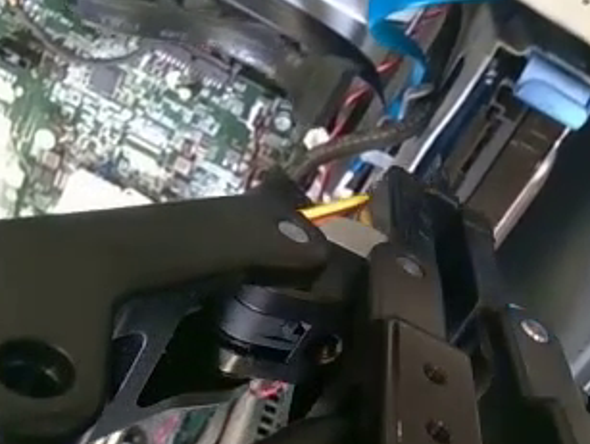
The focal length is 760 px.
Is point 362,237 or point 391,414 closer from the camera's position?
point 391,414

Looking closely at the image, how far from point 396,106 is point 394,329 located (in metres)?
0.13

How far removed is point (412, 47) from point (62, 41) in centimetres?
17.4

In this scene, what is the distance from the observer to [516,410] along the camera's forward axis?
0.10m

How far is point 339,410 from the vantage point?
97mm

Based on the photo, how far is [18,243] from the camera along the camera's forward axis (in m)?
0.09

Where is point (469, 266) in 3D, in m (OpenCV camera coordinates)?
(0.031, 0.008, 0.134)

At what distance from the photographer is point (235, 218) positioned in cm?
10.9

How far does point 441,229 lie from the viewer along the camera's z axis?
148 mm

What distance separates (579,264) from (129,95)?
197 mm

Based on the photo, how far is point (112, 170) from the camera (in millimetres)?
348

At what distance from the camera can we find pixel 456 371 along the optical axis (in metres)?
0.09

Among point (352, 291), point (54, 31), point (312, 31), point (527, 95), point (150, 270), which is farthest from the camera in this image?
point (54, 31)

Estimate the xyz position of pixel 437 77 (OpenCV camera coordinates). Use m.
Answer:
(0.039, -0.039, 0.205)

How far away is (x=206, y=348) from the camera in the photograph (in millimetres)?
109

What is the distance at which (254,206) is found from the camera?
0.11 m

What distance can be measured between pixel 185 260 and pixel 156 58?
0.24m

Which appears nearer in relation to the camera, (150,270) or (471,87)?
(150,270)

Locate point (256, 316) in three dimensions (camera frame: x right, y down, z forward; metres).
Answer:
(-0.005, 0.013, 0.107)

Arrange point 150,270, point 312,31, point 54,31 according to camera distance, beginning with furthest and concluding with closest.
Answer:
point 54,31
point 312,31
point 150,270

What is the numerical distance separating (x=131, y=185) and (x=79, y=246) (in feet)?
0.87

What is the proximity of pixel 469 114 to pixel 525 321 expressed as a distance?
6.8cm

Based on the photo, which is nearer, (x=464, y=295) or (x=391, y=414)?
(x=391, y=414)
